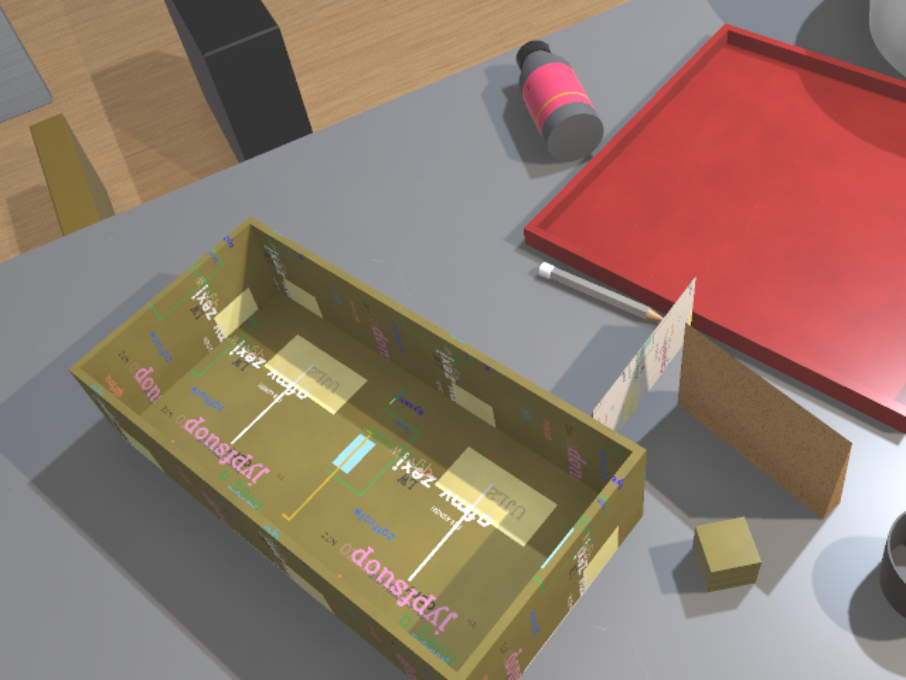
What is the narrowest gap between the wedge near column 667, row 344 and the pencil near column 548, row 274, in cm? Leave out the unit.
0.4
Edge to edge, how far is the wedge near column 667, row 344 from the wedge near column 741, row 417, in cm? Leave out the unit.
2.1
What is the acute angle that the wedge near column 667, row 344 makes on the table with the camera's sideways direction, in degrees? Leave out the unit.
52
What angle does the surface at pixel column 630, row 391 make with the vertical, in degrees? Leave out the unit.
0
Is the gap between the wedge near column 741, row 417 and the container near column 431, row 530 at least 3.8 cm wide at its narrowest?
Yes.
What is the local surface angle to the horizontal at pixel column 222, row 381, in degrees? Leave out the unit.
0
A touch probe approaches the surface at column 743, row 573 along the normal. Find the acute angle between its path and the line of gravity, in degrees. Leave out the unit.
89
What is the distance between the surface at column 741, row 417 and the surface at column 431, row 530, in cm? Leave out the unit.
19.8
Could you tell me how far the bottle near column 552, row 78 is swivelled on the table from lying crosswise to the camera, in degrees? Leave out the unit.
76
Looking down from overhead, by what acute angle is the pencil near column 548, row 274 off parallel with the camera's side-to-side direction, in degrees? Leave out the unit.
35
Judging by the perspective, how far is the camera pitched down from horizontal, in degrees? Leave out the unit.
52
